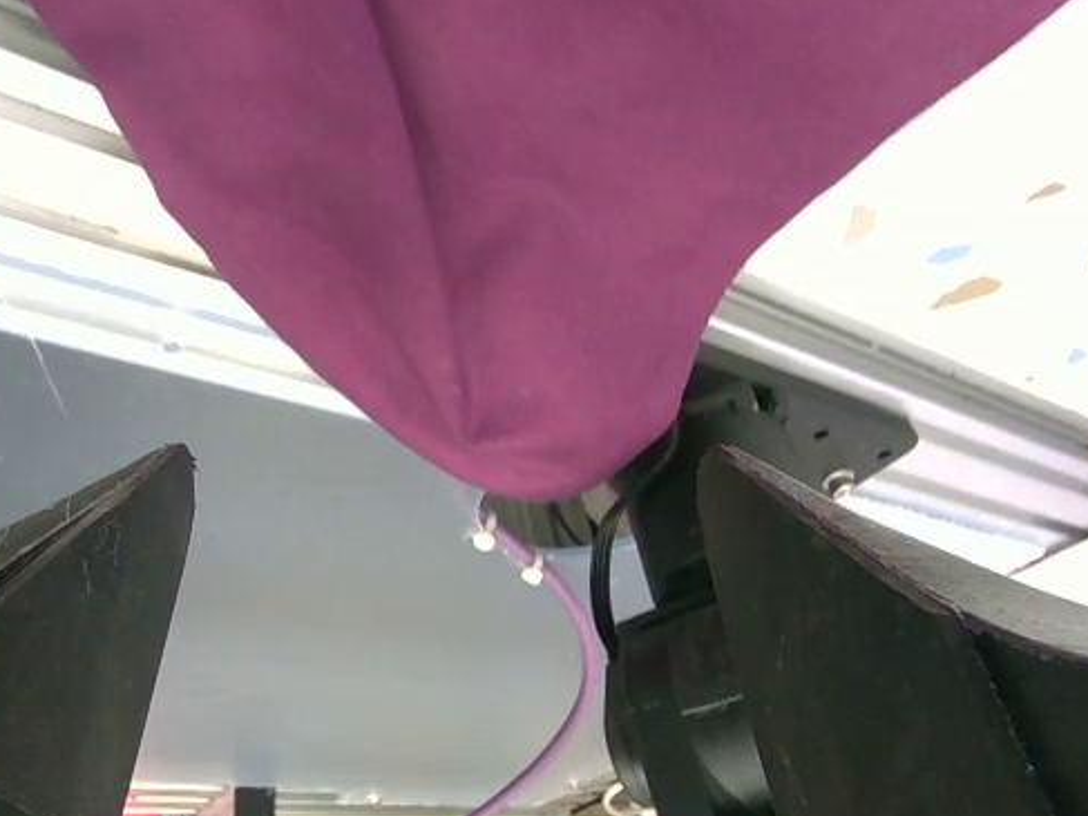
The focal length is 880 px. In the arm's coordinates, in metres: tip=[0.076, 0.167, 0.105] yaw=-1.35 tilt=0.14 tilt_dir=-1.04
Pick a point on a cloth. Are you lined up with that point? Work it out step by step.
Cloth: at (476, 86)
Going straight down, the gripper lands at: (393, 135)
Error right in the picture ~ 0.021 m
Error up in the picture ~ 0.012 m
Picture right, in the arm's axes = (cos(yaw), sin(yaw)) = (cos(-1.35), sin(-1.35)) = (0.219, -0.976)
Picture up, in the arm's axes = (-sin(yaw), cos(yaw)) = (0.976, 0.219)
Move = error right * picture right + error up * picture up = 0.021 * (0.219, -0.976) + 0.012 * (0.976, 0.219) = (0.016, -0.018) m
Goal = tip + move = (0.076, 0.167) + (0.016, -0.018) = (0.092, 0.149) m
Distance to move = sqrt(0.016**2 + (-0.018)**2) = 0.024 m
Lined up (within 0.02 m)? 0.024 >= 0.02, so no
